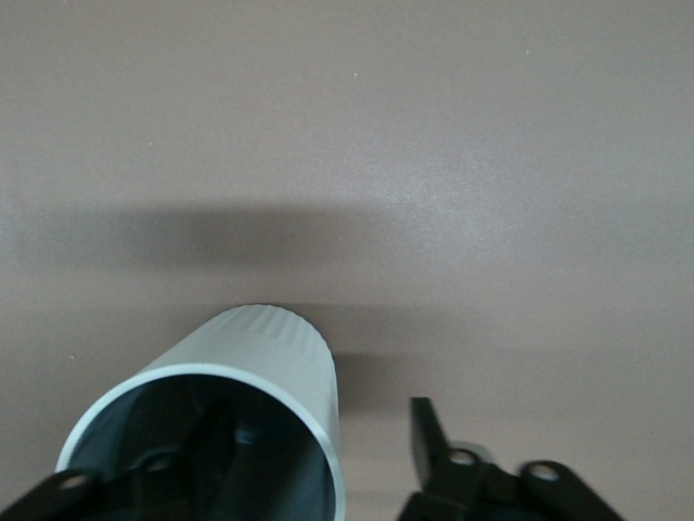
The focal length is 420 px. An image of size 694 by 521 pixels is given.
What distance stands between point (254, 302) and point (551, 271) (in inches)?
5.79

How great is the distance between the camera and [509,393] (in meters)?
0.21

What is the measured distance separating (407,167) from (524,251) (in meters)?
0.07

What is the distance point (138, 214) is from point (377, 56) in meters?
0.14

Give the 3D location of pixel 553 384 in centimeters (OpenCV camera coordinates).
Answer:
(10.4, 6.3, 21.3)

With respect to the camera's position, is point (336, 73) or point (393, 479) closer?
point (336, 73)

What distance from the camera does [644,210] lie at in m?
0.20

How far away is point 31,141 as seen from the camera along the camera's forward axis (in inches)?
7.66

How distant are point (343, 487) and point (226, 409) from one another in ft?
0.17

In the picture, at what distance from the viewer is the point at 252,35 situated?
0.19 metres

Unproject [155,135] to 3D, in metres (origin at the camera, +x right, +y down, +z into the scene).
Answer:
(-0.091, -0.060, 0.195)

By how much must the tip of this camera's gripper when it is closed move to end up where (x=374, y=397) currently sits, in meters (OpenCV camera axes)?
(0.023, 0.009, 0.048)

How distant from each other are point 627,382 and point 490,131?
146 millimetres

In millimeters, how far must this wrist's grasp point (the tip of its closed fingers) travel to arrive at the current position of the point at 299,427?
30

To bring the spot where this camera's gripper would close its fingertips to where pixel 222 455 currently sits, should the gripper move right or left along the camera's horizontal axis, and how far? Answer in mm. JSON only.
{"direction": "left", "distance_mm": 32}

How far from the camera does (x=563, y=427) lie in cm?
21.5

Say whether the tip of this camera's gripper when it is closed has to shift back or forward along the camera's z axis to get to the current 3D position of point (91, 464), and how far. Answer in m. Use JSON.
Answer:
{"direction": "back", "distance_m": 0.033}

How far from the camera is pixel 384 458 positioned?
215 mm

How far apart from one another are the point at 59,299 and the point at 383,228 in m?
0.16

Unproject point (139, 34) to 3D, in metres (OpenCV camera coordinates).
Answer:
(-0.096, -0.104, 0.191)

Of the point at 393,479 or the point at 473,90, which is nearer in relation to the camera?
the point at 473,90

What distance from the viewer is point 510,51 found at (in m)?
0.20

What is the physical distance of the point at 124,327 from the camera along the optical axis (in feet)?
0.67

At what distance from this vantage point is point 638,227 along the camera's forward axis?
0.20m
